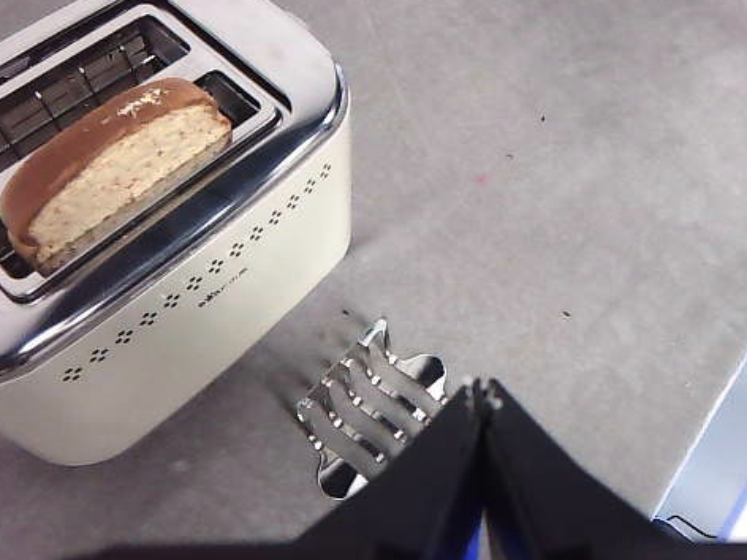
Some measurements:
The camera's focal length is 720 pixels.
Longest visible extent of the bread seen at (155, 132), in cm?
10.5 cm end to end.
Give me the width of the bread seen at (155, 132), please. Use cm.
roughly 4.6 cm
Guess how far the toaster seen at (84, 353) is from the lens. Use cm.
That's 33.2 cm.
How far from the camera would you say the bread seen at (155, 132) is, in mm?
327 mm from the camera.
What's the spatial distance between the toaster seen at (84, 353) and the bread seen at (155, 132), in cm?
Just about 10.7 cm.
